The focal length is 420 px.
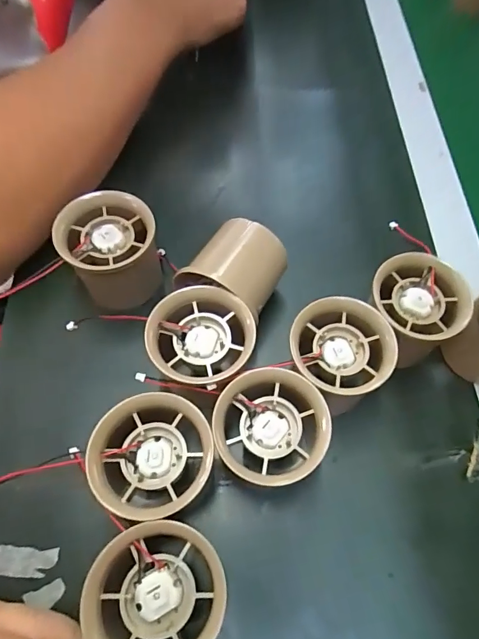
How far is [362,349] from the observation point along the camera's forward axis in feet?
0.74

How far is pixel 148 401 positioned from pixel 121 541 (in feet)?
0.20

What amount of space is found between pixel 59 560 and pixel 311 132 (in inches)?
16.42

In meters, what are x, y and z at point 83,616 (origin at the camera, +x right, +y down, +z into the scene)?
(-0.060, 0.116, 0.164)

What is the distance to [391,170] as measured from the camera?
1.367ft

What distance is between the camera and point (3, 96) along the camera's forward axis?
0.872ft

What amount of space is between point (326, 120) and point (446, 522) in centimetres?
36.8

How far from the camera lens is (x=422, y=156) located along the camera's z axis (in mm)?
400

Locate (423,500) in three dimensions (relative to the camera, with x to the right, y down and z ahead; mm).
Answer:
(104, 102, 228)

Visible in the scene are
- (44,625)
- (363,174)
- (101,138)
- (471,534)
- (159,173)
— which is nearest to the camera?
(44,625)

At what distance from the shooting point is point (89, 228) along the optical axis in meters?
0.26

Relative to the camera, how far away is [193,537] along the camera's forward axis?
17.5cm

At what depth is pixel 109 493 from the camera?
186 mm

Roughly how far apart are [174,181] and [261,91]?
0.13 meters

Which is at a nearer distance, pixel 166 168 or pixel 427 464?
pixel 427 464

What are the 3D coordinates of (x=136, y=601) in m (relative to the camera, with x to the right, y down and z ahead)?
(-0.042, 0.116, 0.172)

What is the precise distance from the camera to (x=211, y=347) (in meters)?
0.23

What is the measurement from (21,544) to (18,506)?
20 mm

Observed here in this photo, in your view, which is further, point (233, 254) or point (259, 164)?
point (259, 164)

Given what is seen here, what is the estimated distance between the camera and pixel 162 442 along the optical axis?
0.669 ft

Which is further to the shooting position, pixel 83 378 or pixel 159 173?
pixel 159 173

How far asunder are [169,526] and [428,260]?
0.20 m

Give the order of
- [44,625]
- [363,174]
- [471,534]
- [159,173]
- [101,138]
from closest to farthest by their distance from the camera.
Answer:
[44,625], [471,534], [101,138], [363,174], [159,173]
